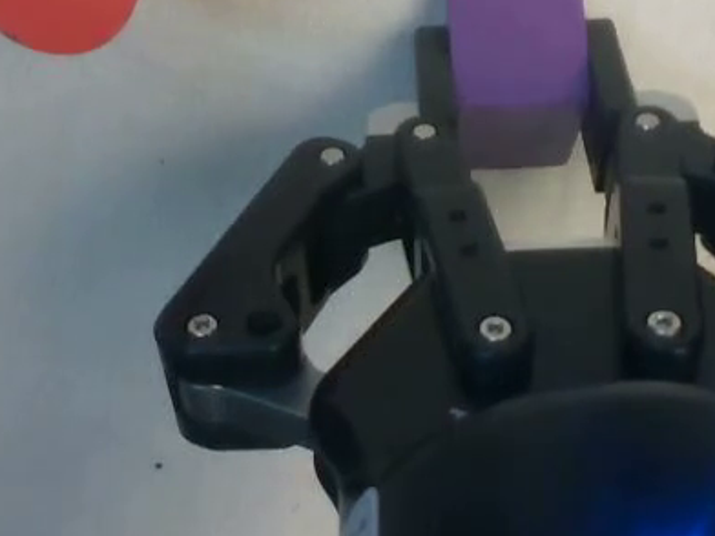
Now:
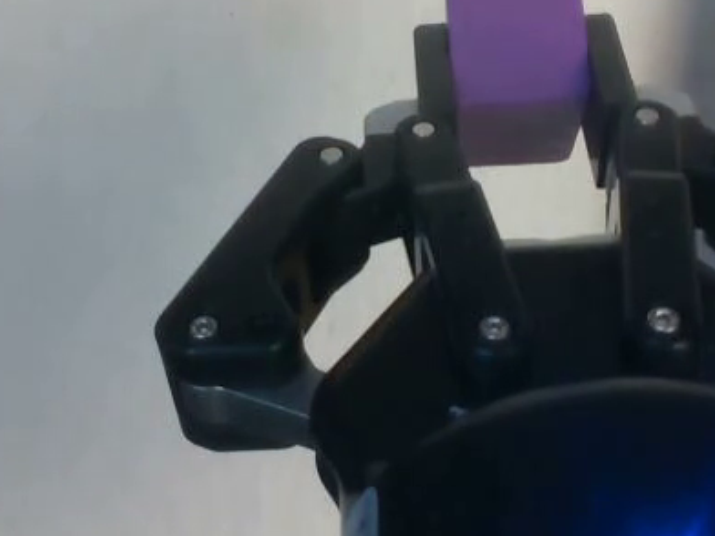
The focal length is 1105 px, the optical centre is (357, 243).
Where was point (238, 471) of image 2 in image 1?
out of view
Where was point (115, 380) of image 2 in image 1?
out of view
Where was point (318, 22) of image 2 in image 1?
hidden
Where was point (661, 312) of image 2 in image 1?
moved
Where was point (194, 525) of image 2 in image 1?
out of view
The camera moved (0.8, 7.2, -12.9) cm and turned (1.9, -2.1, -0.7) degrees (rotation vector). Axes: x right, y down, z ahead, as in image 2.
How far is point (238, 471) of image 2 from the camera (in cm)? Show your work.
Match in image 1: out of view, so can't triangulate
Estimated depth ≈ 50.2 cm
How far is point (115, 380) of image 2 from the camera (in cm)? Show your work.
Match in image 1: out of view, so can't triangulate
Estimated depth ≈ 47.7 cm
